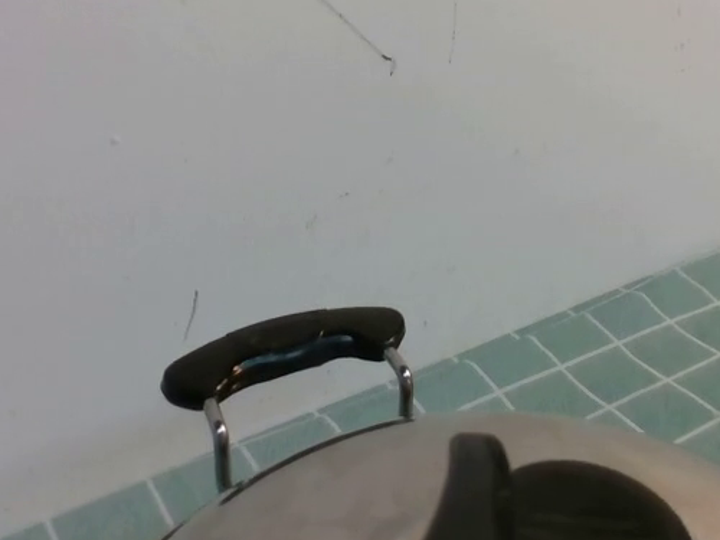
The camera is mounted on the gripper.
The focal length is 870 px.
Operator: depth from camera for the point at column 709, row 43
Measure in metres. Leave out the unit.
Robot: 0.579
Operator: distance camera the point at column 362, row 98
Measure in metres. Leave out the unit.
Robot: 0.435
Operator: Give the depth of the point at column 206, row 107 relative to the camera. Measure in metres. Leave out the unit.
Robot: 0.388
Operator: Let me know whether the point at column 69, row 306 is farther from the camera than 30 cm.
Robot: Yep
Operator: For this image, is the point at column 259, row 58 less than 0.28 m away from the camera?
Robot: Nope
